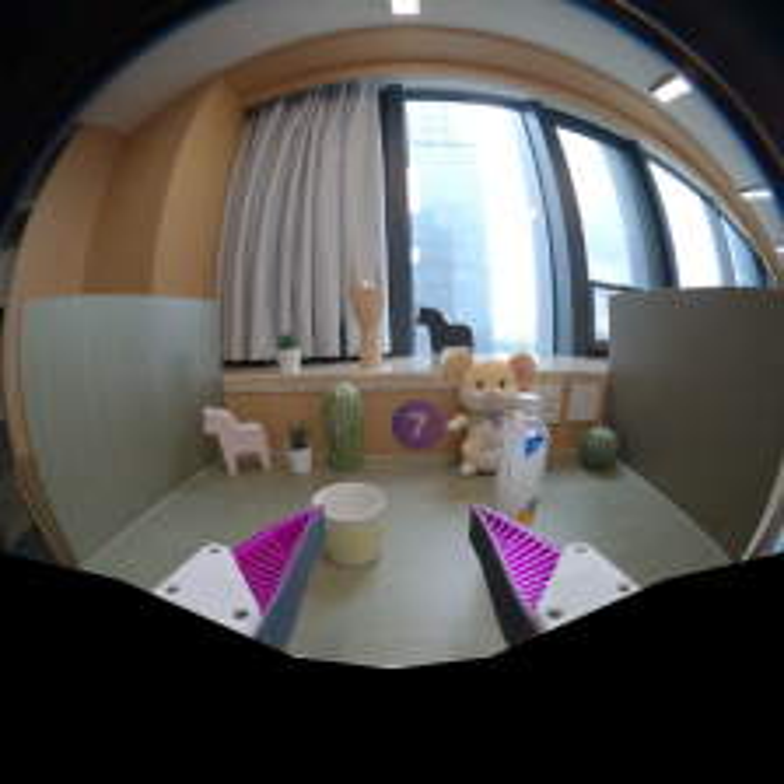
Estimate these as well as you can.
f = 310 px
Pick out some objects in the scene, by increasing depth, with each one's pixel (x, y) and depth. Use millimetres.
1. clear plastic bottle: [526, 439], 315 mm
2. white cup: [355, 512], 407 mm
3. round green cactus: [600, 449], 544 mm
4. plush mouse toy: [491, 386], 569 mm
5. pink horse figurine: [236, 439], 592 mm
6. tall green cactus: [341, 404], 610 mm
7. small potted plant: [299, 460], 619 mm
8. small potted plant: [288, 351], 695 mm
9. black horse figurine: [442, 334], 713 mm
10. wooden hand model: [365, 295], 736 mm
11. gray curtain: [306, 201], 871 mm

